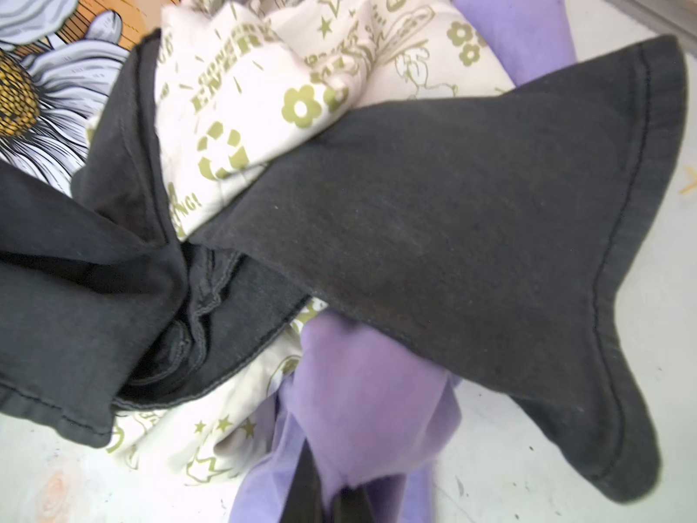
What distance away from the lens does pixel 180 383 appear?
0.510ft

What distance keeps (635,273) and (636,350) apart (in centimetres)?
3.7

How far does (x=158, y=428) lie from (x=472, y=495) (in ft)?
0.57

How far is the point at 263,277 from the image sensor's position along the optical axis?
0.14 meters

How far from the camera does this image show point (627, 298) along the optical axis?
6.31 inches

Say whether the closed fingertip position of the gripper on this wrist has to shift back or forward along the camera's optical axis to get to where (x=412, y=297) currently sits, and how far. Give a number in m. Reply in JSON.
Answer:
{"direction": "forward", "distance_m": 0.021}

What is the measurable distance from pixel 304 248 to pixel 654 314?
0.17 meters

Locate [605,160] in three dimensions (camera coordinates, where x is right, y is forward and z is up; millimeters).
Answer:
(126, 159, 46)

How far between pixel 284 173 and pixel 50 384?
16.0 cm

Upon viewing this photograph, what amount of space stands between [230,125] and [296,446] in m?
0.13

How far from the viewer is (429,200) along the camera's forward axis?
0.13m

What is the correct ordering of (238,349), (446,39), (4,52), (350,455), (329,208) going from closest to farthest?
(350,455) → (329,208) → (238,349) → (446,39) → (4,52)

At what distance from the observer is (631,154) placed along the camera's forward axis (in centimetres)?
16.0

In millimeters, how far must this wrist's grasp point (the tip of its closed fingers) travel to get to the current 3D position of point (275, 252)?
66

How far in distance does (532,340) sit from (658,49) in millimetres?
158

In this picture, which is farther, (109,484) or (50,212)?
(109,484)

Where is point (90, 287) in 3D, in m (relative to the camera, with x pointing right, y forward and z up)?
(-0.151, 0.159, -0.014)

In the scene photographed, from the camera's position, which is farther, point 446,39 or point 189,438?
point 446,39

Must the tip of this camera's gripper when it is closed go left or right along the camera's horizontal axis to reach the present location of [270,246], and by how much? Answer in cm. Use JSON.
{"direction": "left", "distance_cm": 2.3}

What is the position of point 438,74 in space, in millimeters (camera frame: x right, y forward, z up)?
(61, 215, 120)

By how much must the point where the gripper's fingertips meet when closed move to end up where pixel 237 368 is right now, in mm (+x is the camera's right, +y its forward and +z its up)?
(-47, 49, 5)

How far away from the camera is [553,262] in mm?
142

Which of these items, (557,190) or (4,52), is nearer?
(557,190)

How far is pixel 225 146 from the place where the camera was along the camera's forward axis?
0.14 m

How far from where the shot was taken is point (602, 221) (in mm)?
154

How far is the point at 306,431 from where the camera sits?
7.9 centimetres

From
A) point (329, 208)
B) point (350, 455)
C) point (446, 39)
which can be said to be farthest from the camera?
point (446, 39)
